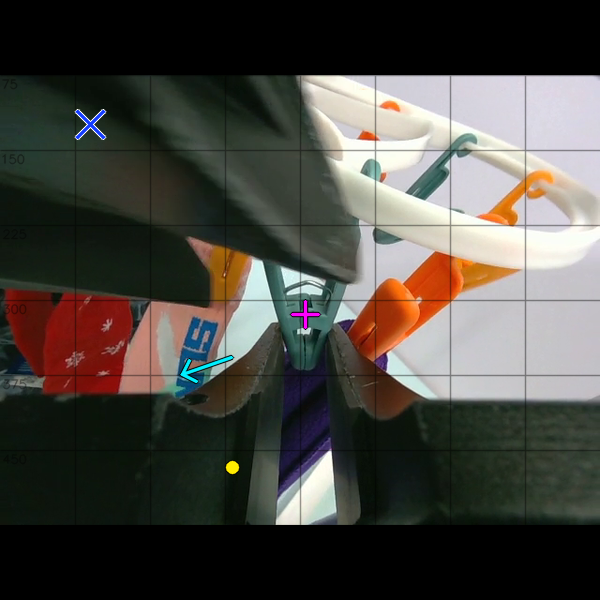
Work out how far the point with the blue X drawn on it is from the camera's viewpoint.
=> 5.3 centimetres.
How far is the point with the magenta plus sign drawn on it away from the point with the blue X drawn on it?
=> 10.3 centimetres.
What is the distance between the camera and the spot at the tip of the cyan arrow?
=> 17.7 centimetres.
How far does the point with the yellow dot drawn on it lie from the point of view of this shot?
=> 6.5 centimetres.
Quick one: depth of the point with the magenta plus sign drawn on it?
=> 14.5 centimetres.
